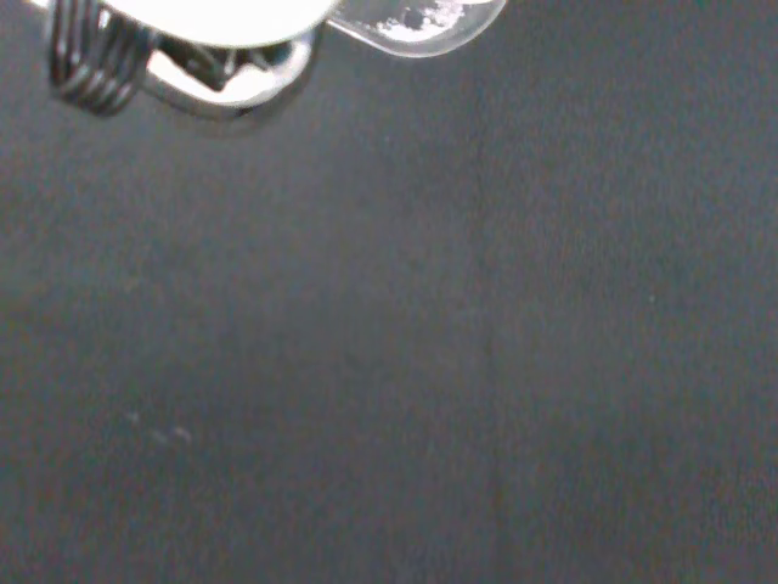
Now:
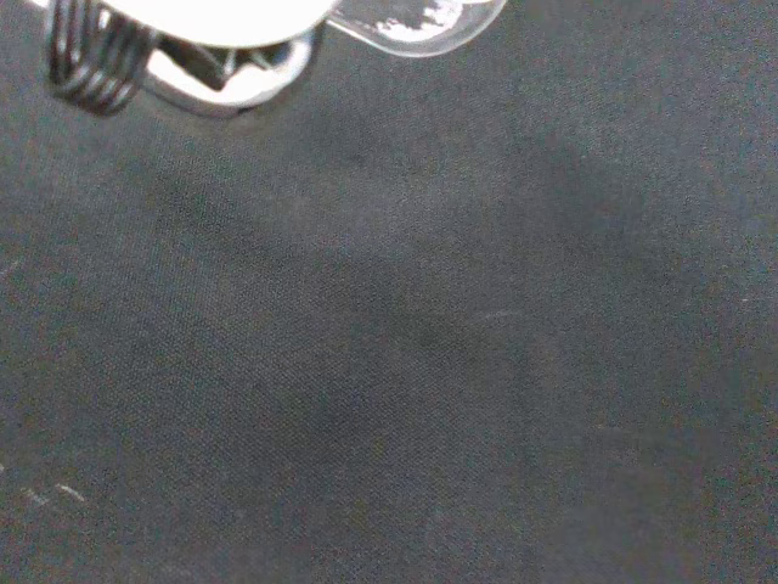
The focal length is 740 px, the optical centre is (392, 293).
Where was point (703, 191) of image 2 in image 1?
[621, 217]
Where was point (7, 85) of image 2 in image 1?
[120, 154]
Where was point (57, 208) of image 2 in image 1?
[161, 239]
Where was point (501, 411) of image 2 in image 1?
[476, 375]
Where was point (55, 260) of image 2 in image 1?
[162, 275]
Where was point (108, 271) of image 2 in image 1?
[198, 282]
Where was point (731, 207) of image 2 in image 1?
[643, 229]
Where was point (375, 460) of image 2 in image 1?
[388, 409]
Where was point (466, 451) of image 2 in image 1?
[452, 403]
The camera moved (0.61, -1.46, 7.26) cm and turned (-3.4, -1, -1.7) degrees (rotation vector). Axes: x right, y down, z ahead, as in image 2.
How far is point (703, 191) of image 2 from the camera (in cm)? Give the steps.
Same point in image 1: (621, 217)
Lens distortion: small
With the camera's turn undone = (621, 217) rotated by (3.4, 1, 1.7) degrees = (640, 179)
Disparity in x = 640 - 703 = -63 px
Pixels from centre = 640 - 392 = 248 px
Depth = (focal length * move right - pixels from centre * move ahead) / disparity = (740 * 0.61 - 248 * 7.26) / (-63) = (451.4 - 1800.48) / (-63) = -1349.08 / (-63) = 21.4 cm
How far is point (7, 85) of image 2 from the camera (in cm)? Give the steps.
Same point in image 1: (120, 154)
Lens distortion: small
With the camera's turn undone = (120, 154) rotated by (3.4, 1, 1.7) degrees = (136, 101)
Disparity in x = 136 - 7 = 129 px
Pixels from centre = 136 - 392 = -256 px
Depth = (focal length * move right - pixels from centre * move ahead) / disparity = (740 * 0.61 - (-256) * 7.26) / 129 = (451.4 - (-1858.56)) / 129 = 2309.96 / 129 = 17.9 cm
